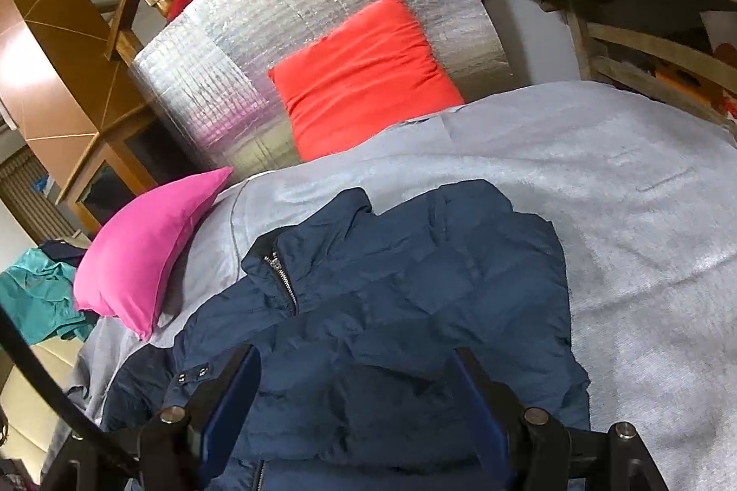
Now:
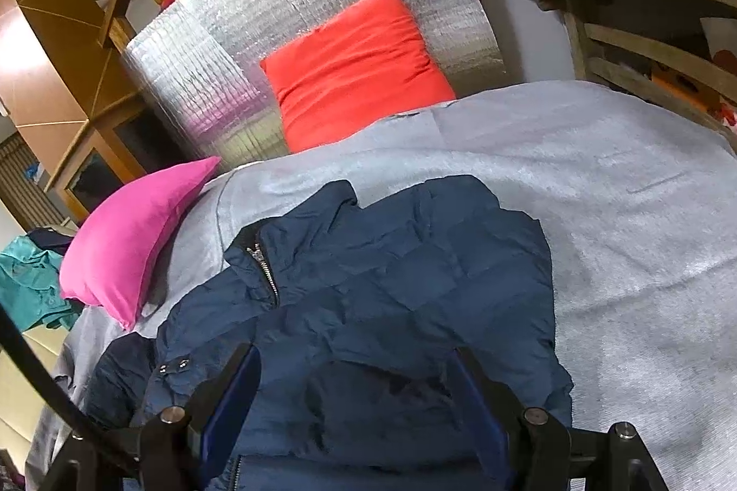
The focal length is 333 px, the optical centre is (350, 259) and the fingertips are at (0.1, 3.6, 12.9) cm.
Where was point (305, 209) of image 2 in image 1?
[321, 217]
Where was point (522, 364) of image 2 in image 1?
[540, 362]
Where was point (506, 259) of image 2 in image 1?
[521, 261]
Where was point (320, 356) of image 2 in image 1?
[341, 361]
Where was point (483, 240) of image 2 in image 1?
[498, 242]
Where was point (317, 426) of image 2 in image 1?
[342, 430]
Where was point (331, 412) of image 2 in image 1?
[355, 415]
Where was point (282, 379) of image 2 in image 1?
[304, 384]
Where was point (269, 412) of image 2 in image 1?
[293, 416]
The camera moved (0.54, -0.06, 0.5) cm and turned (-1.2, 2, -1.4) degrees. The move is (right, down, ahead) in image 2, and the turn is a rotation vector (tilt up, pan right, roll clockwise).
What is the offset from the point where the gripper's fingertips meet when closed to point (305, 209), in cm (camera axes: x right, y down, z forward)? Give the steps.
In image 1: (321, 217)
Lens distortion: small
Corrected for the turn = (321, 217) rotated by (1.2, -2, 1.4) degrees = (310, 209)
Disparity in x = 310 - 305 = 5 px, too small to triangulate
Depth: about 37.2 cm
Right of the camera = (x - centre x) * depth / focal length = (305 - 350) * 37.2 / 333 = -5.0 cm
Down from the camera = (y - centre y) * depth / focal length = (209 - 259) * 37.2 / 333 = -5.6 cm
From the fingertips = (right, down, depth) - fingertips = (-5.0, -5.6, 37.2) - (0.1, 3.6, 12.9) = (-5.1, -9.2, 24.3) cm
Between the fingers? no
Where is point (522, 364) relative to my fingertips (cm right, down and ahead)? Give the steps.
In image 1: (540, 362)
Lens distortion: too large to triangulate
Depth: about 15.5 cm
Right of the camera: about 9.2 cm
Down from the camera: about 5.6 cm
From the fingertips = (right, down, depth) - fingertips = (9.2, 5.6, 15.5) - (0.1, 3.6, 12.9) = (9.1, 2.0, 2.6) cm
Between the fingers? no
